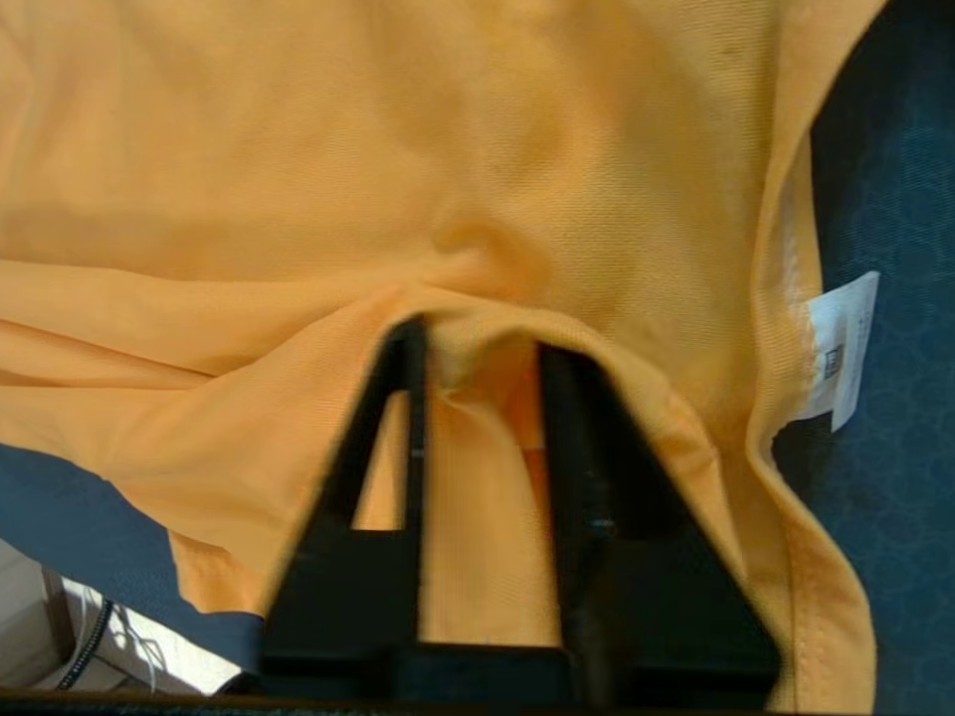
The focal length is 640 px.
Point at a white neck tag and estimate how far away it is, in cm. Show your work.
Location: (840, 347)
Opposite edges: (824, 414), (845, 284)
Apparent span = sqrt((845 - 824)**2 + (414 - 284)**2) = 132 px
True span ~ 2.4 cm
Depth = focal length * true span / apparent span = 640 * 2.4 / 132 = 11.6 cm
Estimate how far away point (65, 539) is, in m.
0.30
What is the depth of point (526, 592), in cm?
12.7
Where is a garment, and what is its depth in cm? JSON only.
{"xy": [284, 149], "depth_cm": 15.1}
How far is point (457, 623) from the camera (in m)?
0.14
